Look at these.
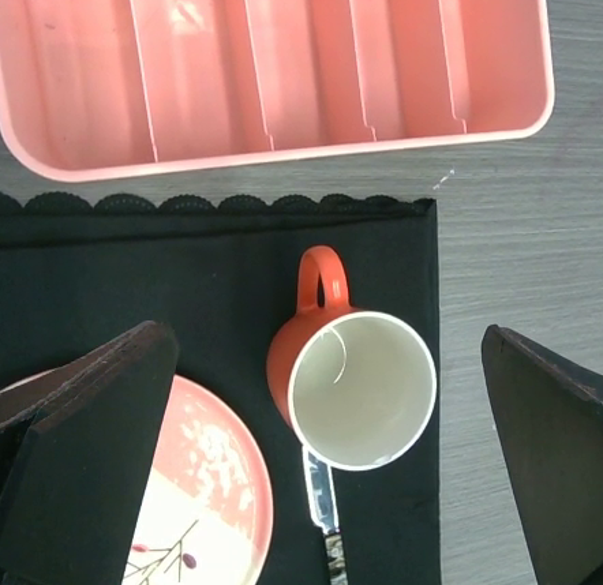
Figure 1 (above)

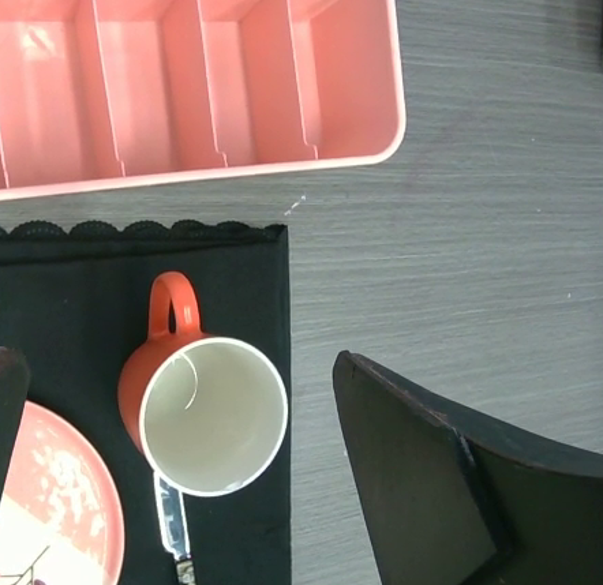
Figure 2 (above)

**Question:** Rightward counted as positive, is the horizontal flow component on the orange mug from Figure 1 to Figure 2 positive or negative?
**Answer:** negative

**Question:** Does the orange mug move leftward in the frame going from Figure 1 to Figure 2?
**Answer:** yes

